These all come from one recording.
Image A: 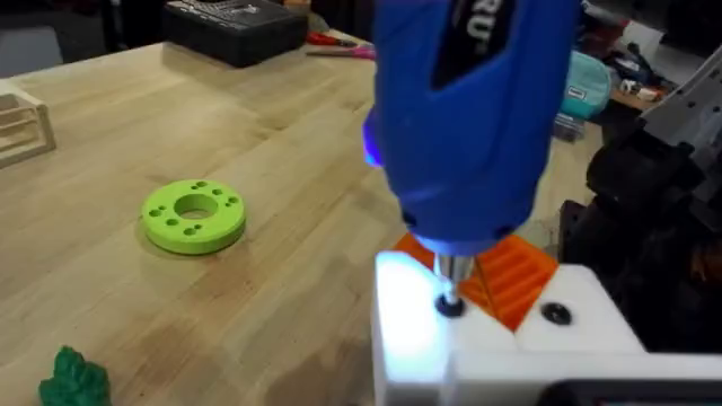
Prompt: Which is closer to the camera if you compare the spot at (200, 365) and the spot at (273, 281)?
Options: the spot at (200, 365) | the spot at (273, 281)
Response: the spot at (200, 365)

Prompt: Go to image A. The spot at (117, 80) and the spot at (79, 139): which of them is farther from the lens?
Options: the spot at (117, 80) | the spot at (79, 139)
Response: the spot at (117, 80)

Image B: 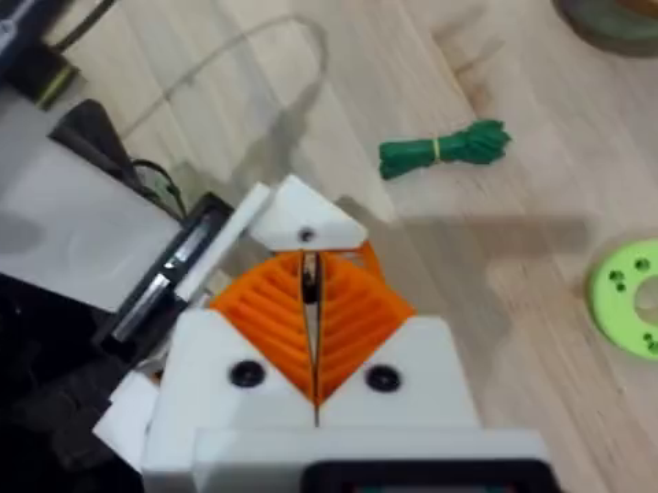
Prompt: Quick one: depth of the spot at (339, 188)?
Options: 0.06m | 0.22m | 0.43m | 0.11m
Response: 0.43m

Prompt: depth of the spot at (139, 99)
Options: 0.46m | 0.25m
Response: 0.46m

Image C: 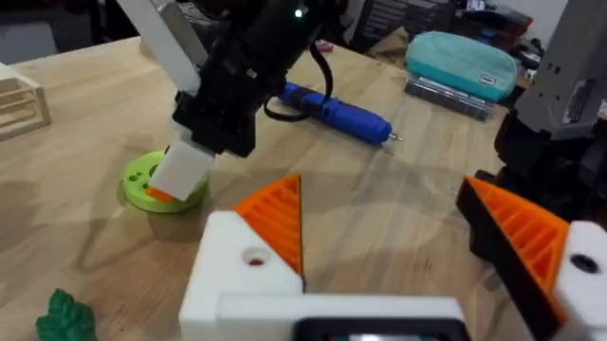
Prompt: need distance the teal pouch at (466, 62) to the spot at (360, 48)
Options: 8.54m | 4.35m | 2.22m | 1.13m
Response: 1.13m

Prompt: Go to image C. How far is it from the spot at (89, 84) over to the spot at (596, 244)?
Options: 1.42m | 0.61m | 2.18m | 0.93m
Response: 0.61m

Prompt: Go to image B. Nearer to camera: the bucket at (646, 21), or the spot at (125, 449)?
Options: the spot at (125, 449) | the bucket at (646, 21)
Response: the spot at (125, 449)

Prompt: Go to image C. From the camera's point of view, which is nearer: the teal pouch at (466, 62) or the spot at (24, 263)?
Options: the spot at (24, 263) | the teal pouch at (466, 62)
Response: the spot at (24, 263)

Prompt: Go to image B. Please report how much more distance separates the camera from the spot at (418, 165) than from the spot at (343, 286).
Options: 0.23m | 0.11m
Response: 0.23m

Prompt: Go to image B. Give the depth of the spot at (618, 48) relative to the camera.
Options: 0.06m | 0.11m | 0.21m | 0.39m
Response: 0.39m

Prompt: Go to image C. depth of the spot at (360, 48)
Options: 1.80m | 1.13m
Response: 1.80m

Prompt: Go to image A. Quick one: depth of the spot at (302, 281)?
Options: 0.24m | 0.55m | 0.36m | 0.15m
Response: 0.36m

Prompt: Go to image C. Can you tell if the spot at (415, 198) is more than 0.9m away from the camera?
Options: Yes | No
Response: No

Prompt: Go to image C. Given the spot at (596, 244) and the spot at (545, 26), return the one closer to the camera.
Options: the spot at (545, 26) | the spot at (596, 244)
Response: the spot at (596, 244)

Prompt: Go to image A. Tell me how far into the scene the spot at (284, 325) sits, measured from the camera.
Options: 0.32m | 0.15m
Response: 0.32m

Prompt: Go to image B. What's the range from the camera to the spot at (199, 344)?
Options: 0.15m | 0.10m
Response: 0.15m

